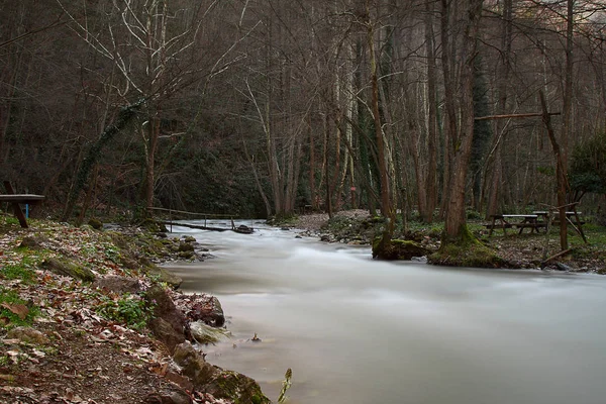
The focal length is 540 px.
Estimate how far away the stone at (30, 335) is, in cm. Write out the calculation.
Opposite edges: (8, 332), (48, 341)
Real size ≈ 34.3 cm
Size in pixels = √((48 − 8)² + (341 − 332)²) = 41 px
Depth = focal length × real size ÷ size in pixels = 540 × 34.3 ÷ 41 = 451.8 cm
